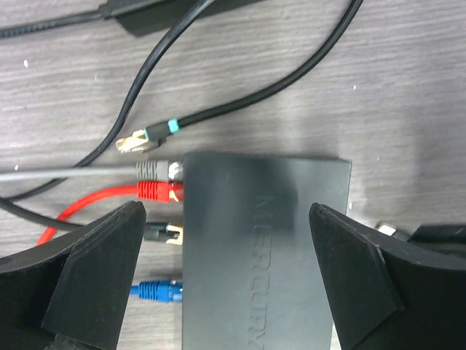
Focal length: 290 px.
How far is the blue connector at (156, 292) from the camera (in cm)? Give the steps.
Physical span ~ 1.3 cm
Edge pixels: (156, 281), (156, 300)
Span in the image = 300 - 281 = 19 px
Distance = focal length * physical span / span in the image = 290 * 1.3 / 19 = 19.8 cm
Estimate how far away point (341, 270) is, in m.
0.110
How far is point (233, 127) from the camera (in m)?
0.190
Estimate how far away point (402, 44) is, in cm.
17.6
